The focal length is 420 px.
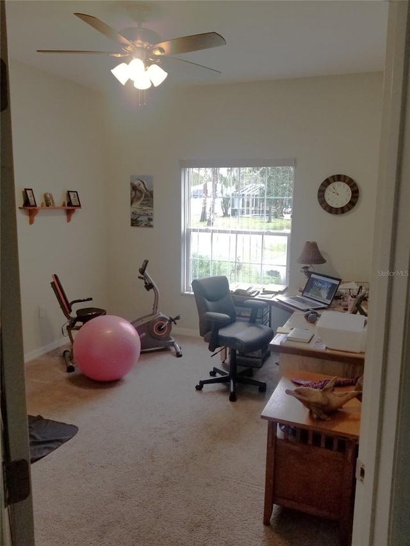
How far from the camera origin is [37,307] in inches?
164

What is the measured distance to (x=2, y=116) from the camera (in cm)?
76

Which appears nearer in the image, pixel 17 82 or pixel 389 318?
pixel 389 318

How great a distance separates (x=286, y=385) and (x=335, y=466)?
1.56ft

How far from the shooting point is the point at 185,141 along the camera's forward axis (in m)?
4.63

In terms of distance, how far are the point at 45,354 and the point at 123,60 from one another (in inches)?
112

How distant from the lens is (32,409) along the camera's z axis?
10.5ft

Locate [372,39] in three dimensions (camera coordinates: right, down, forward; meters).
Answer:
(1.21, -1.69, 3.03)

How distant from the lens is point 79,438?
2.83 meters

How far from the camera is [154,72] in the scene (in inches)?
106

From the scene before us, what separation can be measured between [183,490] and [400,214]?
2.09 meters

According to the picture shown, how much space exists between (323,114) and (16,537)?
13.4 feet

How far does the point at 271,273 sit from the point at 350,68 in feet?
6.83

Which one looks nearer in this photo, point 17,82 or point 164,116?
point 17,82

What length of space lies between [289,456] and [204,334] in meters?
1.61

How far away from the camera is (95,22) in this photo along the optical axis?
2.21 m

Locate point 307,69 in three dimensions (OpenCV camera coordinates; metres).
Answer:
(0.92, -1.83, 3.77)

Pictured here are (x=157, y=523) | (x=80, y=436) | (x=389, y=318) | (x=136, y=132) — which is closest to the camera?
(x=389, y=318)

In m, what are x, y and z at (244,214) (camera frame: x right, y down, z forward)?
(0.43, -0.63, 4.55)

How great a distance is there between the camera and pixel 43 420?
3.01 metres

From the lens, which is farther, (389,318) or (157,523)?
(157,523)

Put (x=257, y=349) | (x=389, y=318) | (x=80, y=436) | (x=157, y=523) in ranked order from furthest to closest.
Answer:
(x=257, y=349) > (x=80, y=436) > (x=157, y=523) > (x=389, y=318)

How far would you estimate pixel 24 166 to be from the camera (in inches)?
154
